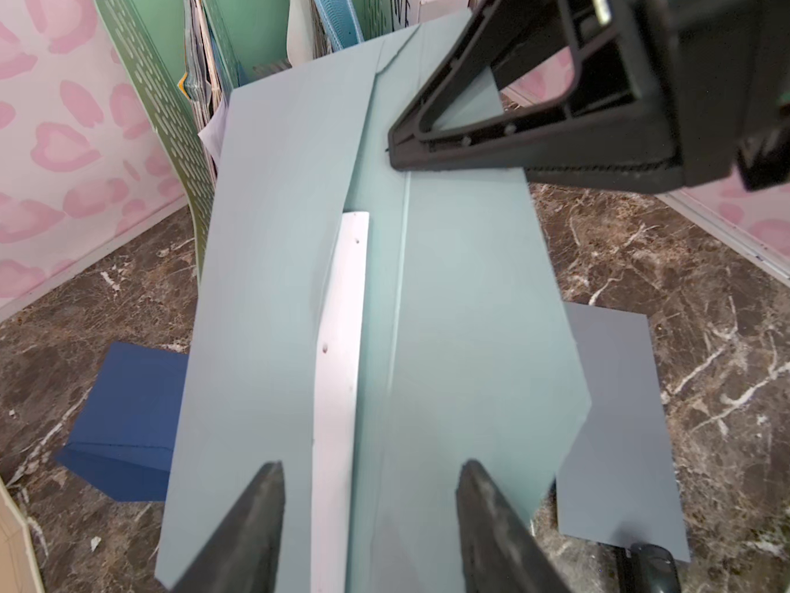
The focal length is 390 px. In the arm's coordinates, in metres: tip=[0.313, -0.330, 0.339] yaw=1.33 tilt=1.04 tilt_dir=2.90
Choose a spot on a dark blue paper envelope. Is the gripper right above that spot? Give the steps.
Dark blue paper envelope: pixel (117, 451)
Spot straight below the gripper: (369, 490)
Error right in the image ≈ -0.259 m
Error up in the image ≈ 0.054 m
Image right, in the arm's axes = (cos(yaw), sin(yaw)) = (cos(1.33), sin(1.33)) = (0.238, 0.971)
Image up, in the arm's axes = (-sin(yaw), cos(yaw)) = (-0.971, 0.238)
Move = error right × image right + error up × image up = -0.259 × (0.238, 0.971) + 0.054 × (-0.971, 0.238) = (-0.114, -0.239) m
Target = tip + move = (0.313, -0.330) + (-0.114, -0.239) = (0.199, -0.569) m
Distance to move = √((-0.114)² + (-0.239)²) = 0.265 m
Lined up (within 0.02 m)? 0.265 ≥ 0.02, so no
